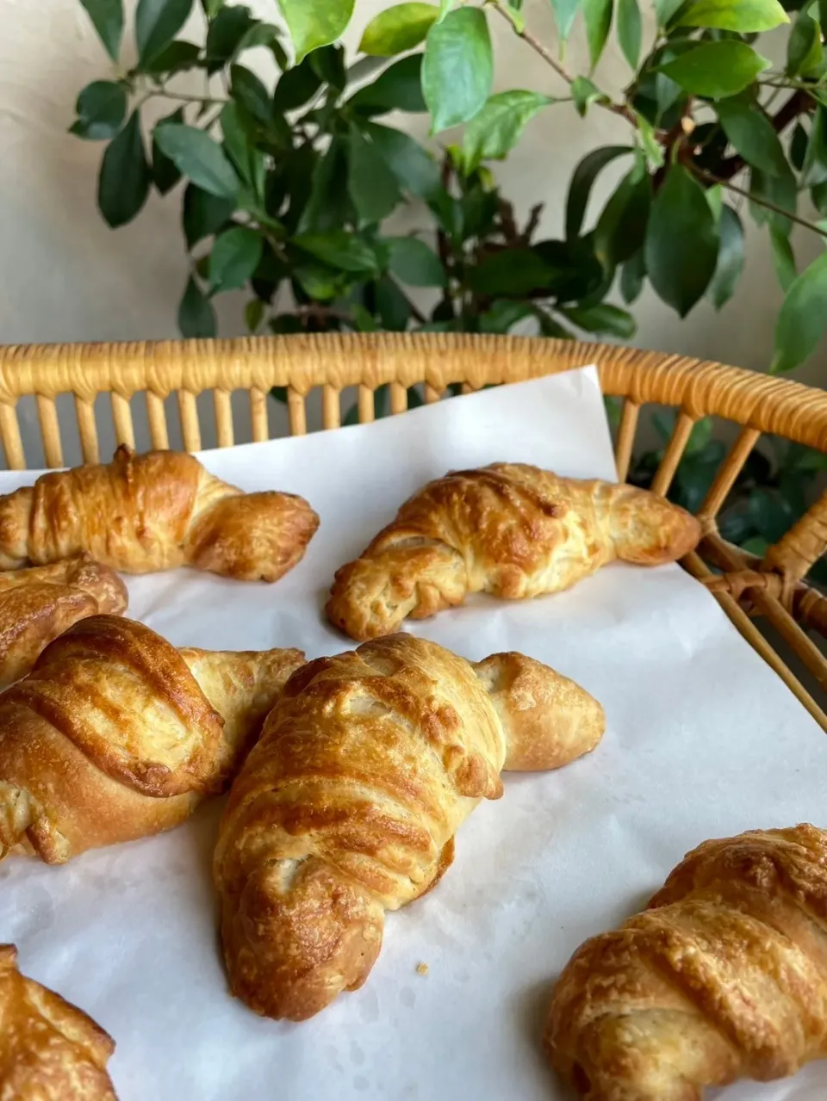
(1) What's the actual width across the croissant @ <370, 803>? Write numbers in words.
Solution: seven centimetres
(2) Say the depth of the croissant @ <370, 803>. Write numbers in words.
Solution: forty centimetres
